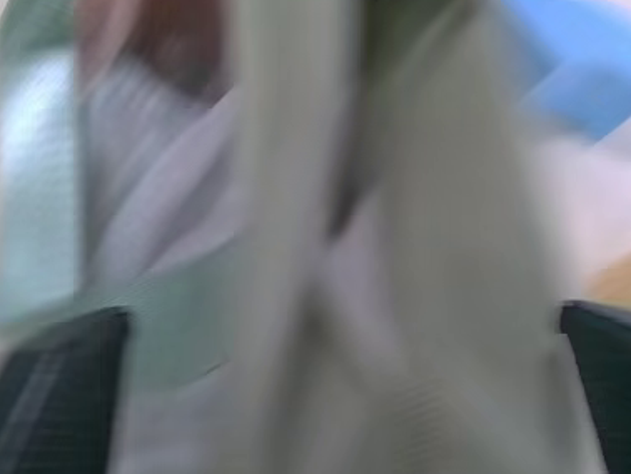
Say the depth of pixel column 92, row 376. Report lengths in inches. About 3.1 in
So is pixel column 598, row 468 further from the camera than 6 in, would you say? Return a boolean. False
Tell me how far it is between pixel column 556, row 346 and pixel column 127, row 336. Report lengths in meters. About 0.065 m
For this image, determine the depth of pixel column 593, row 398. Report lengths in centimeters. About 9.3 cm
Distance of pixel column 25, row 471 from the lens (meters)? About 0.061 m
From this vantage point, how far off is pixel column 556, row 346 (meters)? About 0.103 m
